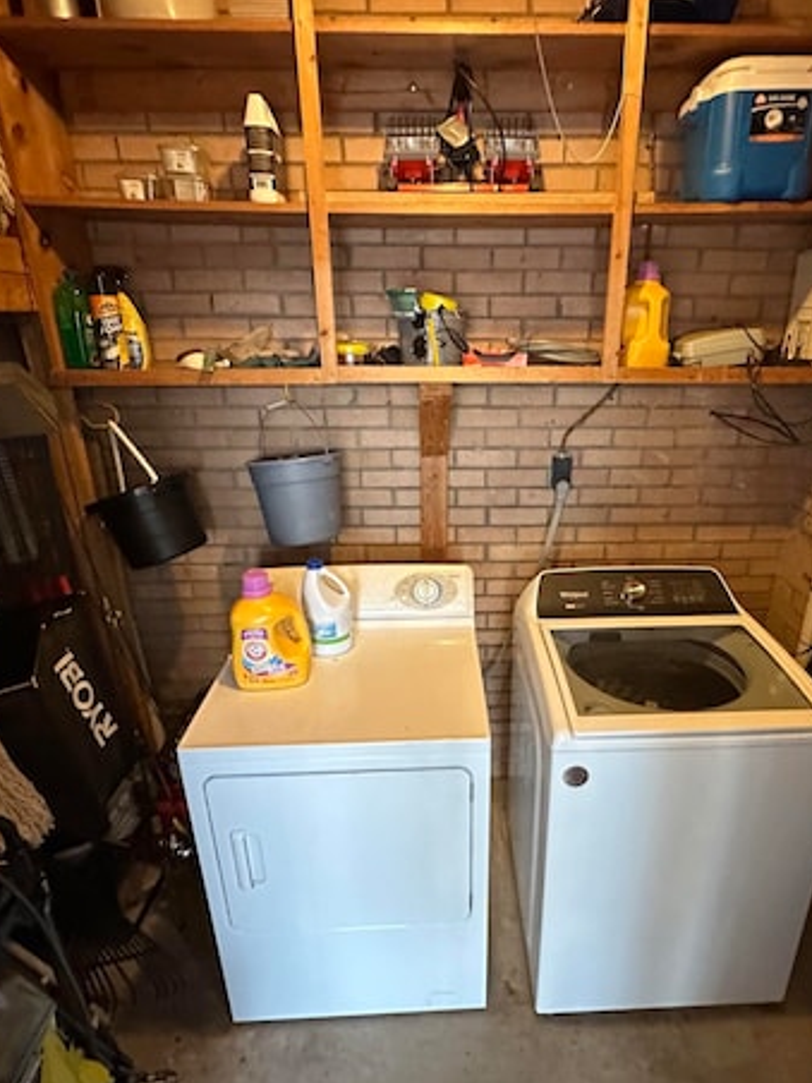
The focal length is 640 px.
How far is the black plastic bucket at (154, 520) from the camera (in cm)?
166.0
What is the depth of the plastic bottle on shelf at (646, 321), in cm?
162.9
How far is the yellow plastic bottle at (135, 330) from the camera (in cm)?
160.9
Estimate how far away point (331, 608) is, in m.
1.64
